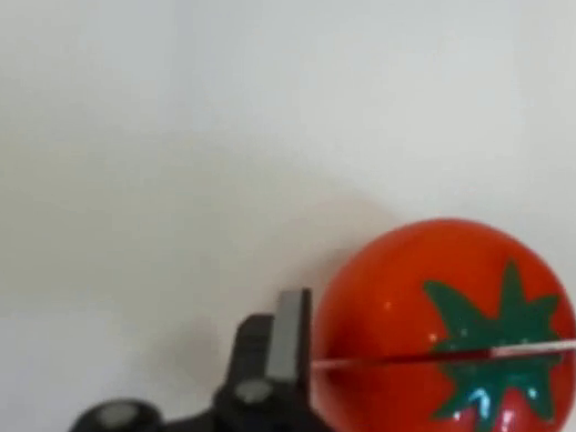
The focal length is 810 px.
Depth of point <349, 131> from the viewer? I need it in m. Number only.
0.209
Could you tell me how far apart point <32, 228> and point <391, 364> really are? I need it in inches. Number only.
3.5
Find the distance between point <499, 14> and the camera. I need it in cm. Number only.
22.3
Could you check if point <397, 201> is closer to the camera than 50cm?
Yep.
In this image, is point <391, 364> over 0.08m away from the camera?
Yep.
